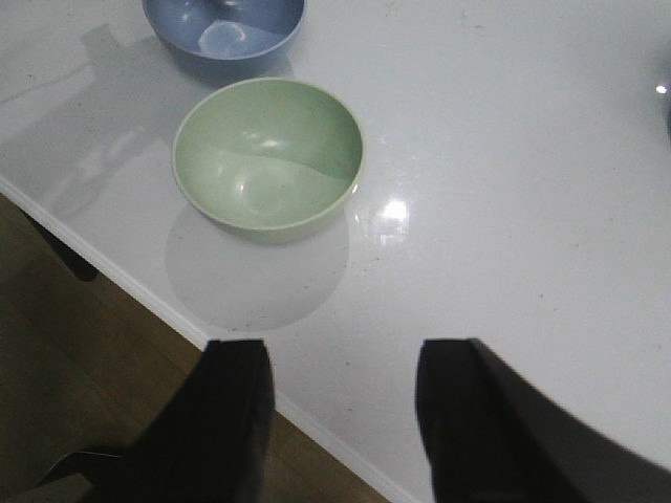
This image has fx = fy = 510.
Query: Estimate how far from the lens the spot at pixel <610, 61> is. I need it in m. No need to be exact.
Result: Maybe 0.49 metres.
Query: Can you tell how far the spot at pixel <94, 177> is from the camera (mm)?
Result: I'd estimate 417 millimetres.
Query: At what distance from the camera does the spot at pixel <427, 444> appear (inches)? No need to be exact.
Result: I'd estimate 4 inches.
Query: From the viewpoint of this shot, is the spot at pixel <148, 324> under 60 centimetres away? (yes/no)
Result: no
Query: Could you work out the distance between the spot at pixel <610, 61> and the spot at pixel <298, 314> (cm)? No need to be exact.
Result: Best guess: 38 centimetres.
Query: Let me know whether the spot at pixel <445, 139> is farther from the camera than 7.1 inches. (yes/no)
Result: yes
